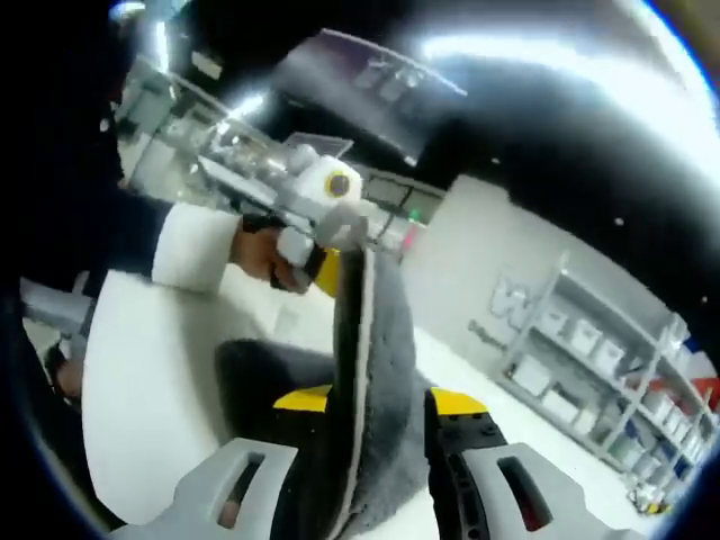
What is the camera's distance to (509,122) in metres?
1.74

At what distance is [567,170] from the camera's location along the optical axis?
5.482 ft

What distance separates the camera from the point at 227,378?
15.4 centimetres

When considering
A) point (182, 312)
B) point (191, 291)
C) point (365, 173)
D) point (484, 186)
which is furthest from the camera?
point (365, 173)

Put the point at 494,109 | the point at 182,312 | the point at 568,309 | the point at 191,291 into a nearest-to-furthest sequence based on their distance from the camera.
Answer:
the point at 182,312 → the point at 191,291 → the point at 494,109 → the point at 568,309

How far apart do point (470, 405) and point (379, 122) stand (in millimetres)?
690

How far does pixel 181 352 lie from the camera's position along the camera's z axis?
0.454ft

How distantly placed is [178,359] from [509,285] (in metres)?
2.90

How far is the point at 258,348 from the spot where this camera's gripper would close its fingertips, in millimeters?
164

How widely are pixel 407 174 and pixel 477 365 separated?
3.39 m

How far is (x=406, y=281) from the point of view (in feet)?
9.84

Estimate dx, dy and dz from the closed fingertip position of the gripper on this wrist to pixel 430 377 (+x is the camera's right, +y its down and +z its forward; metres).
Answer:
(0.113, 0.164, 0.374)

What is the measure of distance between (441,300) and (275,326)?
2675 millimetres

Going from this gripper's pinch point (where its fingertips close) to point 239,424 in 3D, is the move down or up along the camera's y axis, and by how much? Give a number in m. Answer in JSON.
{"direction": "down", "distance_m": 0.044}

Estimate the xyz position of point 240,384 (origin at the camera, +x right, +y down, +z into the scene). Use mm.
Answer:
(-109, 84, 158)

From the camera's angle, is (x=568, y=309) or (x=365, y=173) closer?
(x=568, y=309)

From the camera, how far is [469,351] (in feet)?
8.24

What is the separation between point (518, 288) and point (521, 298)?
12.6 cm

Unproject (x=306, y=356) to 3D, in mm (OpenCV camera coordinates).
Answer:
(-84, 92, 273)

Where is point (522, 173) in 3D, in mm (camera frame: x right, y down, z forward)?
(1792, -1304, 2302)

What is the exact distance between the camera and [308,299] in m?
0.49

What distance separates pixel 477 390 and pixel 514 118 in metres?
2.41

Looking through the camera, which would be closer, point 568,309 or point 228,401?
point 228,401

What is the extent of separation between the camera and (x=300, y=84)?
0.53 meters

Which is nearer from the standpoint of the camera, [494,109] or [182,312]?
[182,312]

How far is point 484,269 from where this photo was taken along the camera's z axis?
2651 millimetres

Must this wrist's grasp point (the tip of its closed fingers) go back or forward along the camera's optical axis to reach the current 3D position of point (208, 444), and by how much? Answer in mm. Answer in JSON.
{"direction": "back", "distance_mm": 37}
